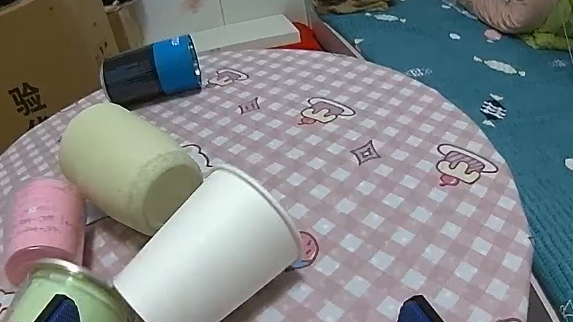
Splitting the image down the middle and listing items per half, on which half's list, left or right, does the cardboard box at (31, 59) not appear?
Right
If a push sent the pink cup at (49, 215) sliding away from the white paper cup at (230, 238), which direction would it head from the camera's viewpoint, left or right?
Left
Which direction, right or left, would a camera pan that heads away from the pink cup at (49, 215)?
Right
